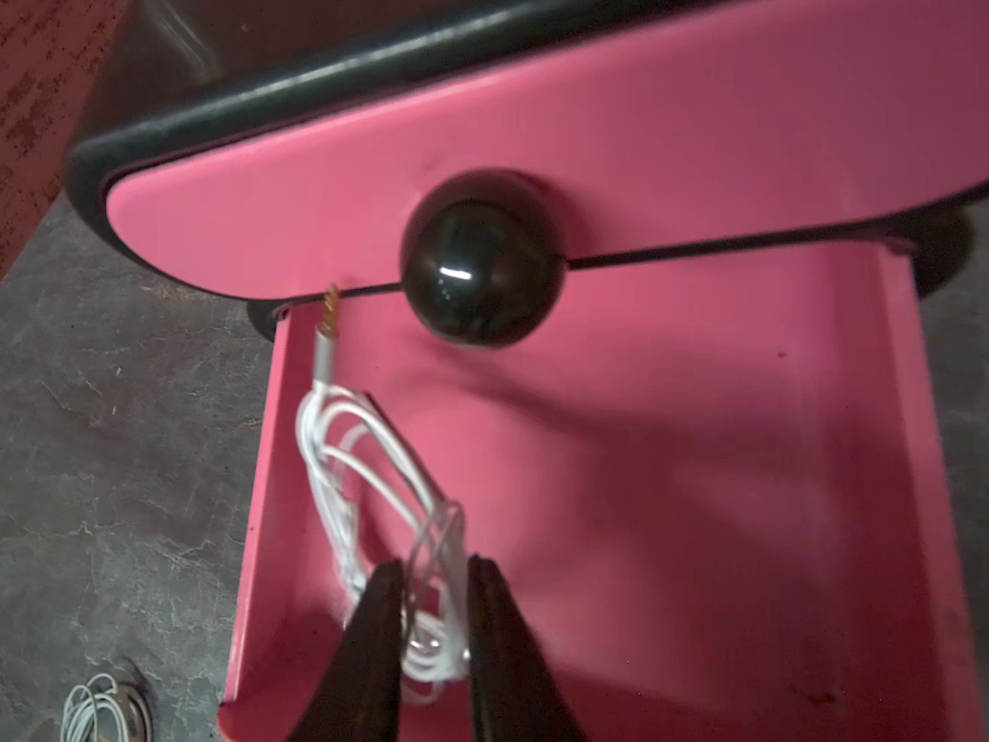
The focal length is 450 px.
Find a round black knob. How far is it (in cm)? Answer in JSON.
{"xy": [483, 260], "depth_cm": 7.3}
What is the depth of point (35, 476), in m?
0.332
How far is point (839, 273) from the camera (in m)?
0.117
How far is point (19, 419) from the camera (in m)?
0.363
